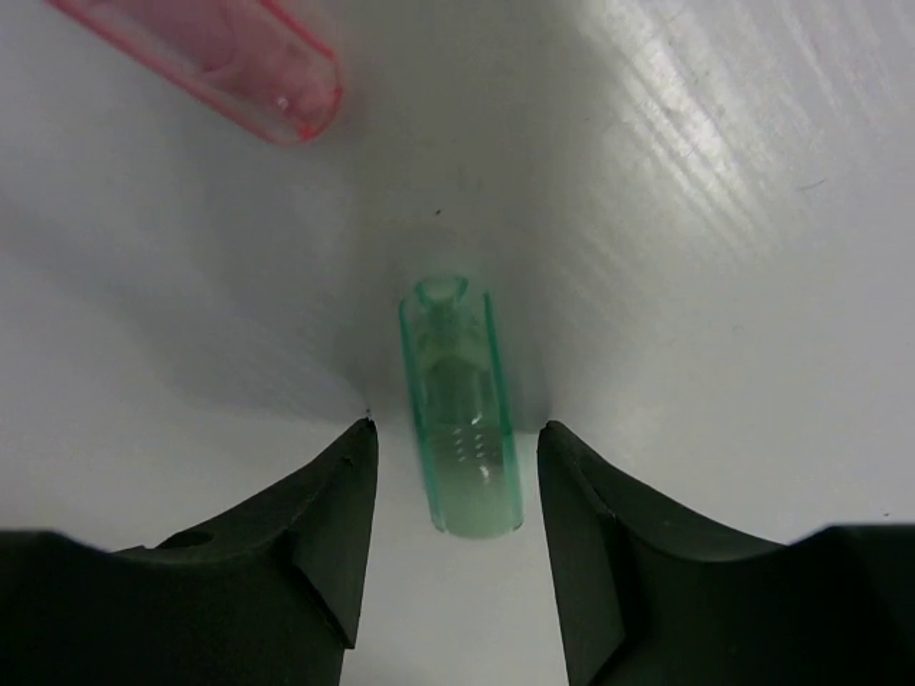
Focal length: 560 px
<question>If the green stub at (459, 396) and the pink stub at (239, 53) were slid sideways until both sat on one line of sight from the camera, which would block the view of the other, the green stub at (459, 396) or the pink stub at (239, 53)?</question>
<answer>the pink stub</answer>
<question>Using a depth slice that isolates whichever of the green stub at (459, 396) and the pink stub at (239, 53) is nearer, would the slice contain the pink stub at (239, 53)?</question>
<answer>yes</answer>
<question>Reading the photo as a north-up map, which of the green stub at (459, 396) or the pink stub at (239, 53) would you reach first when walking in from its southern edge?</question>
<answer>the green stub</answer>
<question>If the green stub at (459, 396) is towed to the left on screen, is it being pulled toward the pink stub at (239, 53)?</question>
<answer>yes</answer>
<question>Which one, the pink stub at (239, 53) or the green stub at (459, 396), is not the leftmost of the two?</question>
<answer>the green stub</answer>
